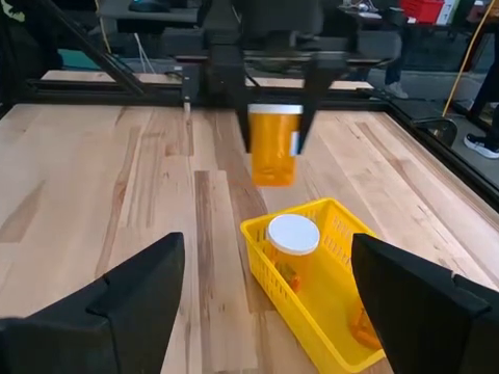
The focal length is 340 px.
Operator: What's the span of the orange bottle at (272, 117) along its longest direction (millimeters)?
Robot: About 65 millimeters
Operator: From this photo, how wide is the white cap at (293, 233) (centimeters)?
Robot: About 4.6 centimeters
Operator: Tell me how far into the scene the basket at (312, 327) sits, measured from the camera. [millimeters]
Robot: About 242 millimeters
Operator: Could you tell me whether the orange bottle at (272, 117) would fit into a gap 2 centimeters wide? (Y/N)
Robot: N
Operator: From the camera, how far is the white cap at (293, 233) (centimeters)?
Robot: About 29.1 centimeters
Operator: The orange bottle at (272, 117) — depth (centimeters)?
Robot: About 26.8 centimeters
